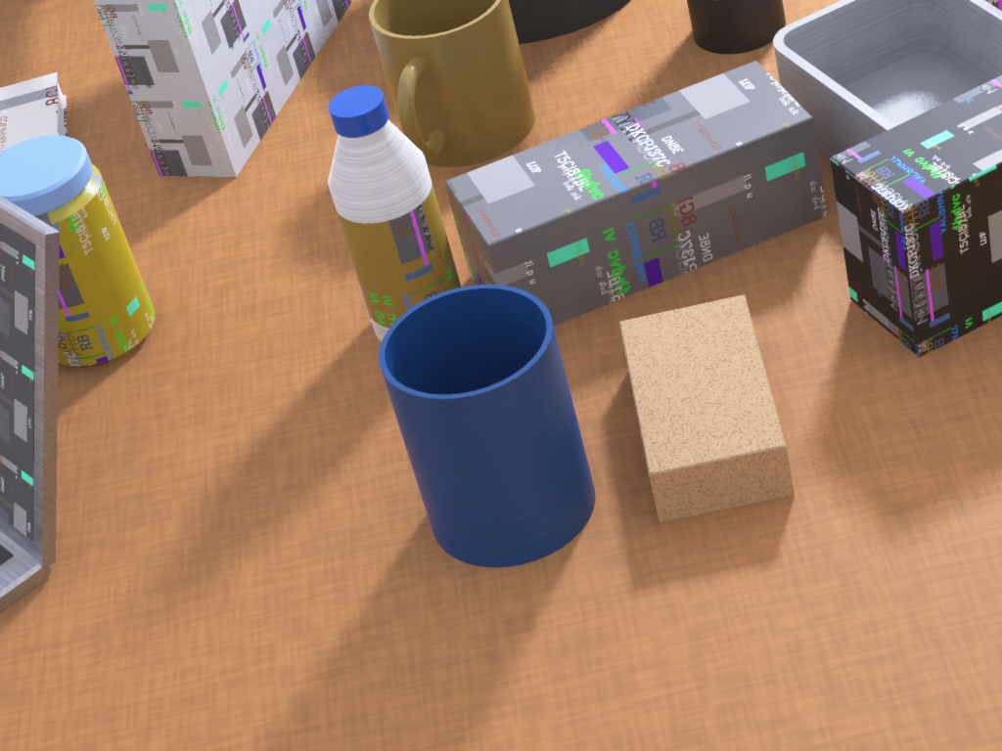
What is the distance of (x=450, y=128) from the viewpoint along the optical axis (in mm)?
1367

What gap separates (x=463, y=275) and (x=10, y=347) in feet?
0.927

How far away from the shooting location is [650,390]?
1.129m

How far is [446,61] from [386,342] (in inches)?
12.34

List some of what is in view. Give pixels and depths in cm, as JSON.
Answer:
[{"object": "mug", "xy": [454, 76], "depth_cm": 134.4}]

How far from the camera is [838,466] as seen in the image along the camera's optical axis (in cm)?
110.6

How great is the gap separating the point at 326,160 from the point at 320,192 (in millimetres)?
35

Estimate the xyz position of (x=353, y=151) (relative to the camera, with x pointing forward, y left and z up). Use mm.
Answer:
(1182, 78, 119)

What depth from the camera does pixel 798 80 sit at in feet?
4.249

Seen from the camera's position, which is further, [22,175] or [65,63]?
[65,63]

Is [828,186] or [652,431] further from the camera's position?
[828,186]

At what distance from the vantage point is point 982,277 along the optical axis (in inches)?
45.09

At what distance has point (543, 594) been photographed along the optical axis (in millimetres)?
1081

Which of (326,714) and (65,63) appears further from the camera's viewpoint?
(65,63)

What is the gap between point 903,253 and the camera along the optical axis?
111.6cm

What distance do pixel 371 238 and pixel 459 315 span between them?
0.120 meters

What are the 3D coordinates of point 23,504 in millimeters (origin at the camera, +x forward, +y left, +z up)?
(1159, 248, -67)

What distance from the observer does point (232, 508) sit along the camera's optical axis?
3.868 feet
